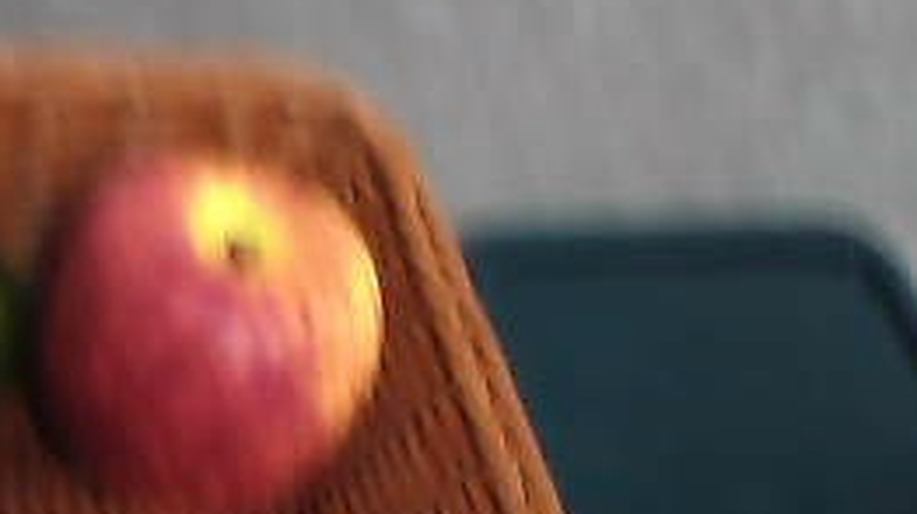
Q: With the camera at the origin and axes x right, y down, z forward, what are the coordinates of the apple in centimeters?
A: -5.9, -0.1, 31.3
